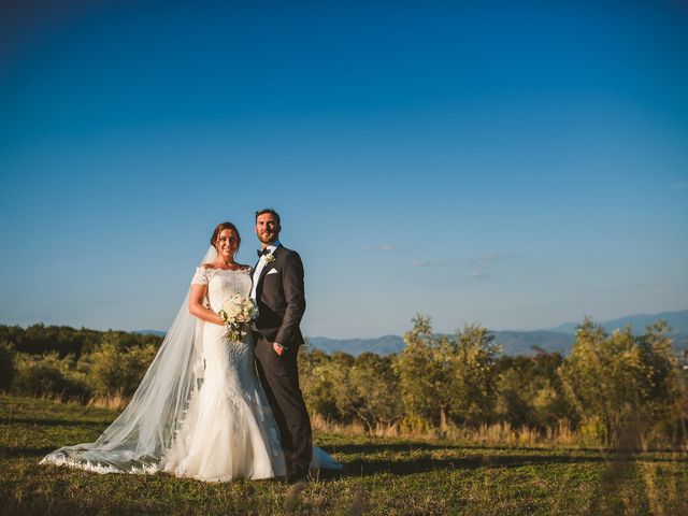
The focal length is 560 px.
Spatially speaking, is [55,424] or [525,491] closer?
[525,491]

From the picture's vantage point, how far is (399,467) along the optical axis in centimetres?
812

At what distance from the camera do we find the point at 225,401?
705cm

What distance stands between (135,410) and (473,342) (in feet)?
52.3

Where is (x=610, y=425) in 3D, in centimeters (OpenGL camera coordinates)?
(987, -620, -2066)

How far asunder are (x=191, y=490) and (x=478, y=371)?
1618 cm

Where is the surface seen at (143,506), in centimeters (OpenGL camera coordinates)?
(-200, -248, -555)

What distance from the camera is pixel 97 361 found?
2317cm

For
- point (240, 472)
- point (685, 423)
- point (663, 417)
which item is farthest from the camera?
point (663, 417)

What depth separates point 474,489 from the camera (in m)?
6.64

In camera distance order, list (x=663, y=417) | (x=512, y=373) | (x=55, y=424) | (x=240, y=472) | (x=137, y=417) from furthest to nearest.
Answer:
(x=512, y=373)
(x=663, y=417)
(x=55, y=424)
(x=137, y=417)
(x=240, y=472)

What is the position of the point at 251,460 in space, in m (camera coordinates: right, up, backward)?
(-1.14, -2.49, -6.85)

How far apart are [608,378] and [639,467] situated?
1469cm

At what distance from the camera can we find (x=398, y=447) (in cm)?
1026

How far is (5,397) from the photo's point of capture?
17531 millimetres

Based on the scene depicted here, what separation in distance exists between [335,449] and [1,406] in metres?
9.99

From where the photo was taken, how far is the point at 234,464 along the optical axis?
676 centimetres

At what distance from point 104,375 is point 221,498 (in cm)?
1918

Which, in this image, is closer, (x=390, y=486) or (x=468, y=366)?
(x=390, y=486)

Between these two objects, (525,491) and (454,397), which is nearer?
(525,491)

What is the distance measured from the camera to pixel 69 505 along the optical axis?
5168 mm

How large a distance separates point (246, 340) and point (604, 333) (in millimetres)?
18616

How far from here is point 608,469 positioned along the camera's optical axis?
12.6 feet
